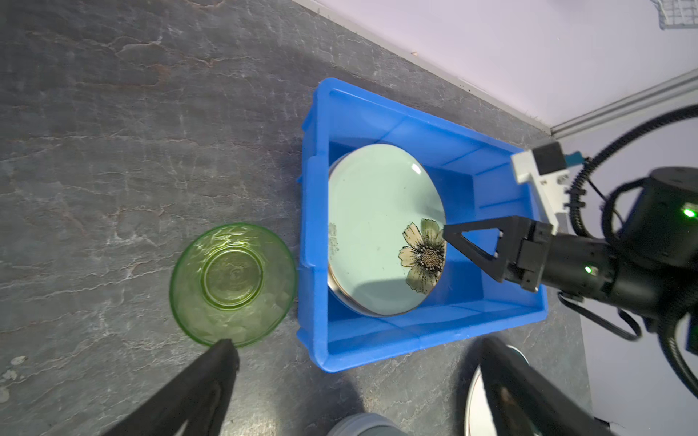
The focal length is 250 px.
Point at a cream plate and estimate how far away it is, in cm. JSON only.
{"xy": [386, 251], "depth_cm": 31.9}
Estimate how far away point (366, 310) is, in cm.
27.6
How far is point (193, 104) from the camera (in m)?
0.263
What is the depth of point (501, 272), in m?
0.254
